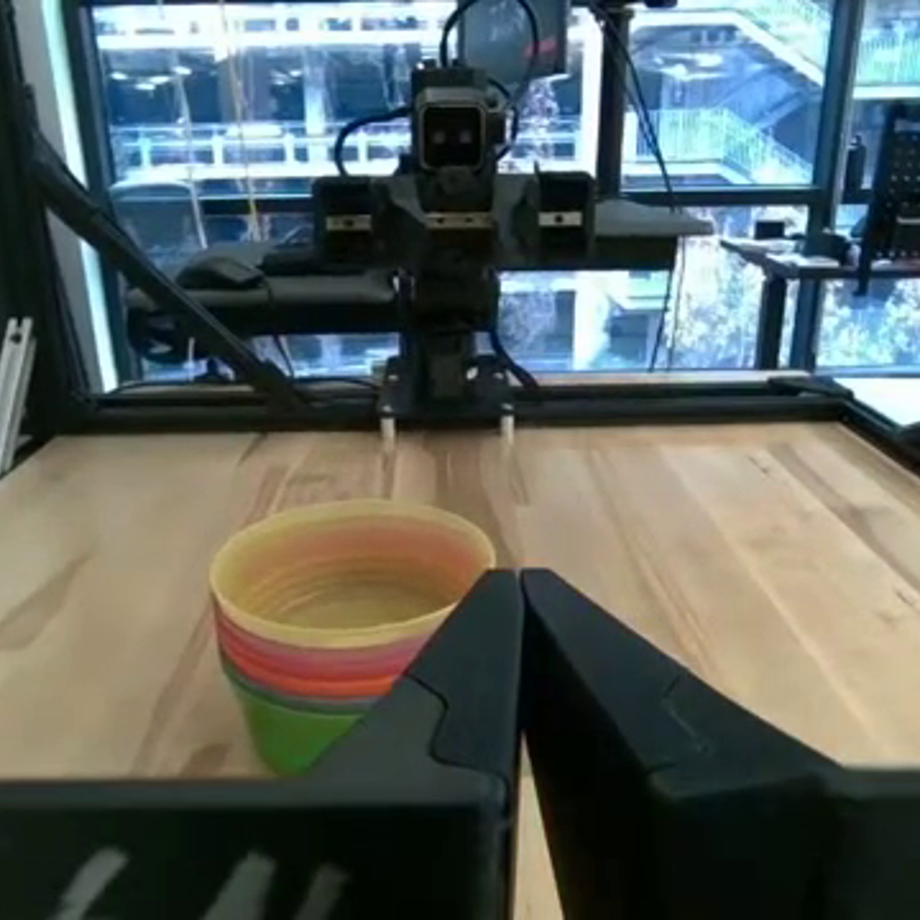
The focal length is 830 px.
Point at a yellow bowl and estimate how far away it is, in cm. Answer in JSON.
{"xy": [343, 576], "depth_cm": 37.8}
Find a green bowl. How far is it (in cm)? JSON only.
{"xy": [292, 732], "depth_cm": 31.2}
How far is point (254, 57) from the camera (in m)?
3.433
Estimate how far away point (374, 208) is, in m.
0.534
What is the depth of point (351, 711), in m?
0.304
